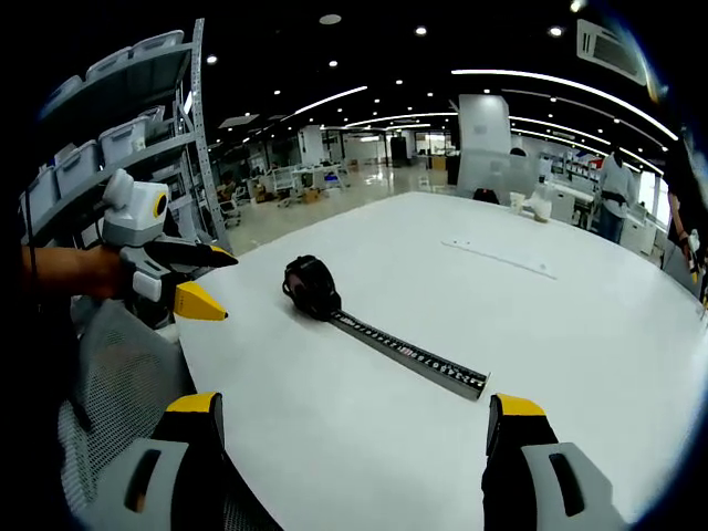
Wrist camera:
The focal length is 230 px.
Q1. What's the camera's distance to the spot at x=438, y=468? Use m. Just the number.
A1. 0.149

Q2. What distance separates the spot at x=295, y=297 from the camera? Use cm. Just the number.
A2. 36.4

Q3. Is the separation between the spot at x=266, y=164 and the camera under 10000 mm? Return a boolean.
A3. True

